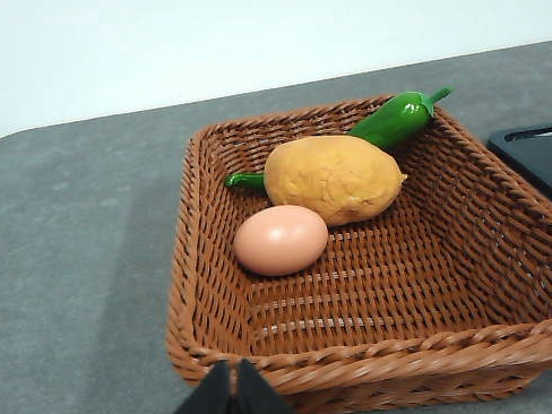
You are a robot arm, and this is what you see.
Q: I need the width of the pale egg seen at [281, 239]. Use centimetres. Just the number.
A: 4.3
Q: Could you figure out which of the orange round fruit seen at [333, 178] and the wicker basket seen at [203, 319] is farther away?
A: orange round fruit
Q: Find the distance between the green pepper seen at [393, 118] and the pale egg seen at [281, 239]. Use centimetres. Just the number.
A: 14.6
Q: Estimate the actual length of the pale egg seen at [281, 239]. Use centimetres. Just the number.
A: 6.0
